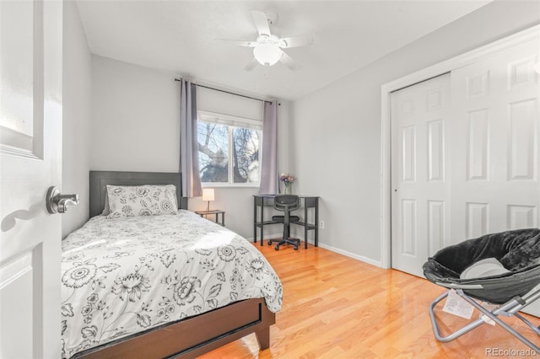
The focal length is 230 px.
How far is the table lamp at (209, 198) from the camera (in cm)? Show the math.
Edges: (208, 188), (208, 211)
Real size: about 34.0 cm
Size in pixels = 211 - 188 = 23 px
Distance from the camera = focal length * real size / size in pixels = 230 * 34.0 / 23 = 340.0 cm
